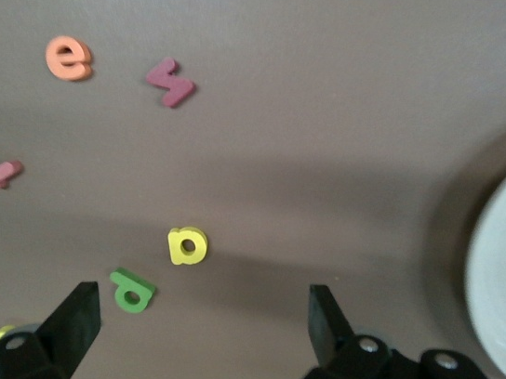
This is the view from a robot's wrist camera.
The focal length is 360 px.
Input: how far till the fingertips are even with the plate at column 496, row 262
(in m) Roughly is fine.
Output: 0.06
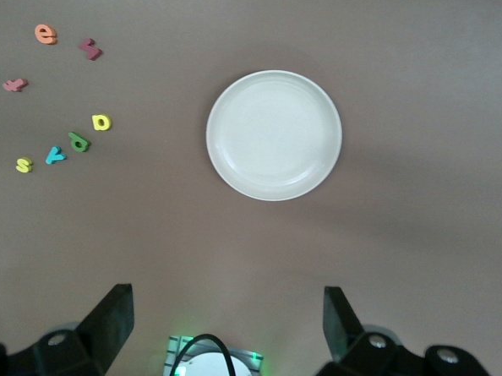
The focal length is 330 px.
Input: how far till the fingertips are even with the plate at column 274, row 127
(in m) Roughly is fine.
Output: 0.35
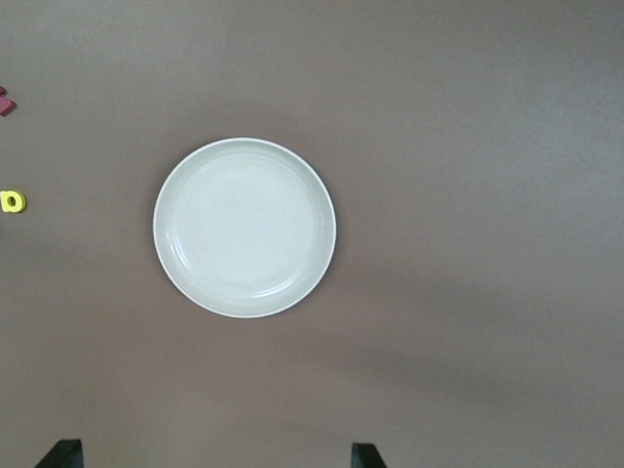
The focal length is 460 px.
Input: how far till the fingertips are even with the plate at column 244, row 216
(in m) Roughly is fine.
Output: 0.36
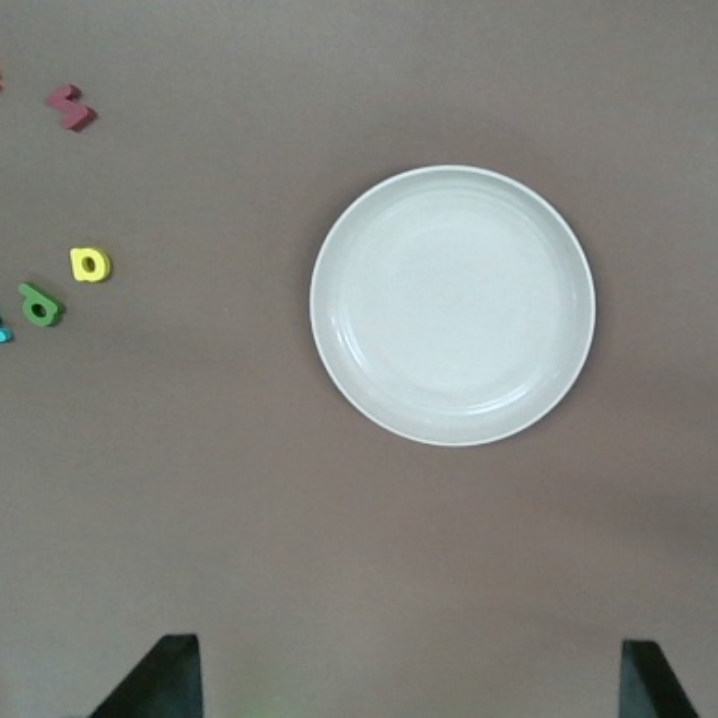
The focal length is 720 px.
Input: how far till the fingertips are even with the plate at column 453, row 297
(in m) Roughly is fine.
Output: 0.36
